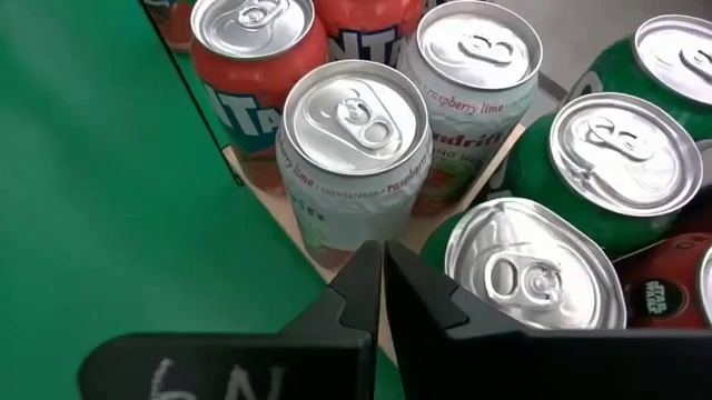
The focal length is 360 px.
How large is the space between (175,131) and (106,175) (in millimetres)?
68

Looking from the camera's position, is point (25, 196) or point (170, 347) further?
point (25, 196)

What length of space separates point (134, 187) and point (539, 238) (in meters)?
0.31

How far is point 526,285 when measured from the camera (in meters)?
0.11

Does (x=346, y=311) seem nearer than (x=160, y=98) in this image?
Yes

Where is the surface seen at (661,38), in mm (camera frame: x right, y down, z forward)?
(136, -71, 158)

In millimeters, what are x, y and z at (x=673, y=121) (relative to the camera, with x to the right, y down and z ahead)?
(120, -29, 134)

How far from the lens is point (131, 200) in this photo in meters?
0.30

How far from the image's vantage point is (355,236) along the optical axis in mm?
159

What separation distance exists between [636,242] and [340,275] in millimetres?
114

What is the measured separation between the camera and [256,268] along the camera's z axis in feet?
0.91

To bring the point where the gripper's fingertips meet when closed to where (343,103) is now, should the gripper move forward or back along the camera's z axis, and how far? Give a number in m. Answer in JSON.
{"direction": "forward", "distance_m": 0.027}

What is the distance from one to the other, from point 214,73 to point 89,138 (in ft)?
0.82

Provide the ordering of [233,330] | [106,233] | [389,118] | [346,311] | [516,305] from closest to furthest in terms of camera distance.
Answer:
[346,311], [516,305], [389,118], [233,330], [106,233]

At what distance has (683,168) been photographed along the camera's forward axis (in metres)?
0.13

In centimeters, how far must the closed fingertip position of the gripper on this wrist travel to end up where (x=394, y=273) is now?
2.2

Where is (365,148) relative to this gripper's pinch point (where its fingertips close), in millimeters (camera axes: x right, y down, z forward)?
(-7, -36, 20)

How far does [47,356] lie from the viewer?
24.6 centimetres

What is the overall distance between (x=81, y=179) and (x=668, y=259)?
39.0 cm

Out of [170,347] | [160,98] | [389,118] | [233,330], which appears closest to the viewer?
[170,347]

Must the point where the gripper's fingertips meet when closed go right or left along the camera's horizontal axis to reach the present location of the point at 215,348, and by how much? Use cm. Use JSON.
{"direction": "left", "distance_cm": 2.4}

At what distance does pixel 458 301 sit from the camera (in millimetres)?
68

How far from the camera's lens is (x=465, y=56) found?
15.0cm

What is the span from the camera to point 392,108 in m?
0.14

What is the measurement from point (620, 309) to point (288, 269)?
0.707 feet

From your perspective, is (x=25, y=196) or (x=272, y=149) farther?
(x=25, y=196)

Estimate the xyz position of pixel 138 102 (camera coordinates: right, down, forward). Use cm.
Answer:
(-20.8, -9.2, 34.5)
